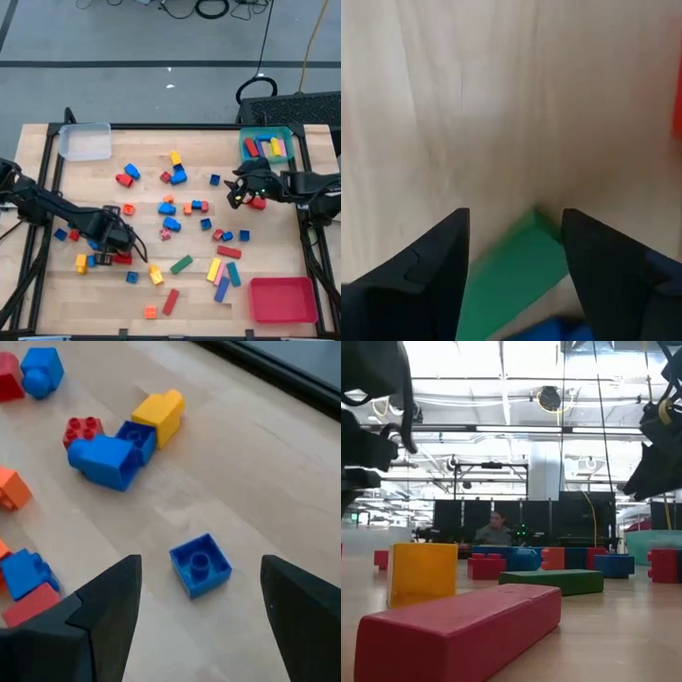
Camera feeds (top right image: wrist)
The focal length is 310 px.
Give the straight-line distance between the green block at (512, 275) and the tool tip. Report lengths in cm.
2.4 cm
